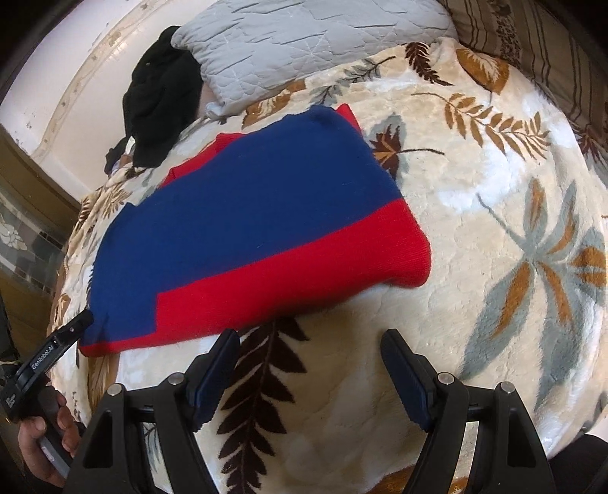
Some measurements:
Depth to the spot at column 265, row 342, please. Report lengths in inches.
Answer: 5.6 in.
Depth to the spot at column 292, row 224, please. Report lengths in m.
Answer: 0.150 m.
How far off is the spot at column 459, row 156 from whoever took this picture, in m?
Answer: 0.155 m.
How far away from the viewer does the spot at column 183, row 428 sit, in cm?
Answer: 4.9 cm.
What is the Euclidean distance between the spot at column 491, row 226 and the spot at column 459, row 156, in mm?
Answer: 79 mm.
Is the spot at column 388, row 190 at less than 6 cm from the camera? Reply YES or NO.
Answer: NO.
